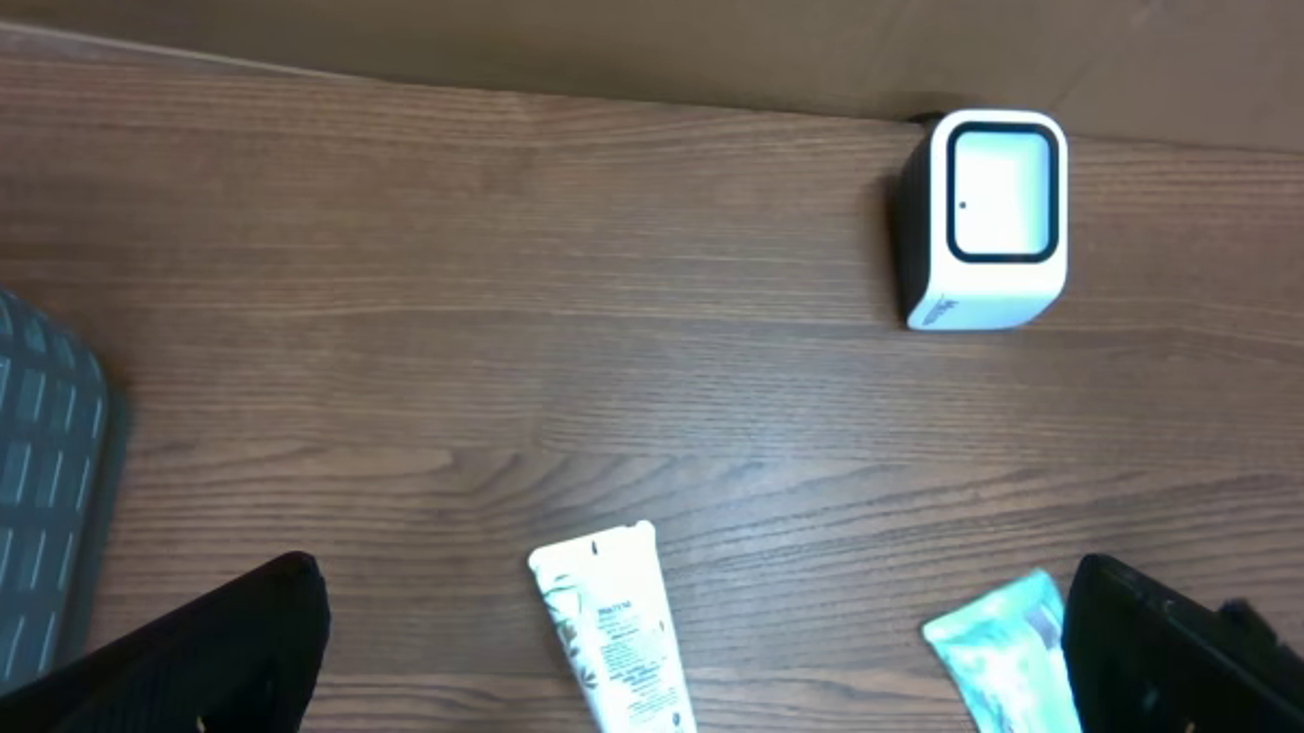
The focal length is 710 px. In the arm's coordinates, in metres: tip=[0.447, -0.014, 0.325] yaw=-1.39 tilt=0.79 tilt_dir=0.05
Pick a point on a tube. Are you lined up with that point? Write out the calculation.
Tube: at (597, 571)
Where the gripper would land if it went straight down: (612, 585)
Gap right in the picture ≈ -0.008 m
Gap up in the picture ≈ 0.008 m
Picture right, in the arm's axes = (cos(yaw), sin(yaw)) = (cos(-1.39), sin(-1.39)) = (0.180, -0.984)
Picture up, in the arm's axes = (-sin(yaw), cos(yaw)) = (0.984, 0.180)
Move = gap right × picture right + gap up × picture up = -0.008 × (0.180, -0.984) + 0.008 × (0.984, 0.180) = (0.006, 0.009) m
Goal = tip + move = (0.447, -0.014) + (0.006, 0.009) = (0.453, -0.005) m
Length of the move = √(0.006² + 0.009²) = 0.011 m
Lined up (within 0.02 m)? 0.011 < 0.02, so yes
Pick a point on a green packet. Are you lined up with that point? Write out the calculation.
Green packet: at (996, 638)
Where the gripper would land if it went straight down: (612, 585)
Gap right in the picture ≈ 0.230 m
Gap up in the picture ≈ -0.030 m
Picture right, in the arm's axes = (cos(yaw), sin(yaw)) = (cos(-1.39), sin(-1.39)) = (0.180, -0.984)
Picture up, in the arm's axes = (-sin(yaw), cos(yaw)) = (0.984, 0.180)
Move = gap right × picture right + gap up × picture up = 0.230 × (0.180, -0.984) + (-0.030) × (0.984, 0.180) = (0.012, -0.232) m
Goal = tip + move = (0.447, -0.014) + (0.012, -0.232) = (0.459, -0.246) m
Length of the move = √(0.012² + (-0.232)²) = 0.232 m
Lined up (within 0.02 m)? 0.232 ≥ 0.02, so no
